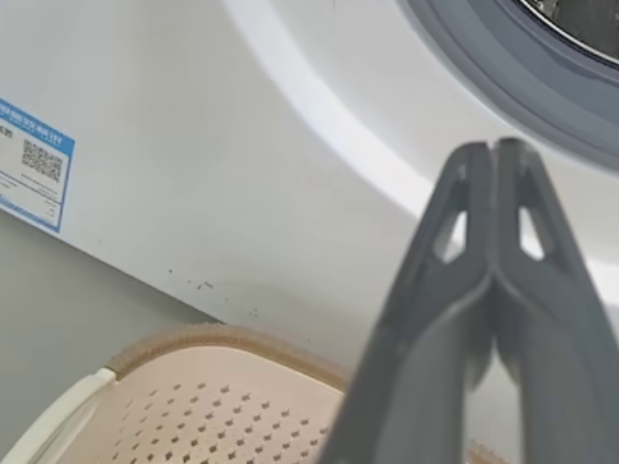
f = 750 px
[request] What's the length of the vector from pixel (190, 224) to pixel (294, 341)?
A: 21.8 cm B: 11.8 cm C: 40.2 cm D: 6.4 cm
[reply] B: 11.8 cm
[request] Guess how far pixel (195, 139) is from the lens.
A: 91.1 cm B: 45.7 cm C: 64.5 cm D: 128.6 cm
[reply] B: 45.7 cm
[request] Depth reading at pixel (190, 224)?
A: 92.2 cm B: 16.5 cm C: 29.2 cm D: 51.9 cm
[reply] D: 51.9 cm
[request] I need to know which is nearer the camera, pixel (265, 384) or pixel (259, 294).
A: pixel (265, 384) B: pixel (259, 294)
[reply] A: pixel (265, 384)
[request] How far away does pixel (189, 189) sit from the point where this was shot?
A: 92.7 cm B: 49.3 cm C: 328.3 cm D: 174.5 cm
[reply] B: 49.3 cm
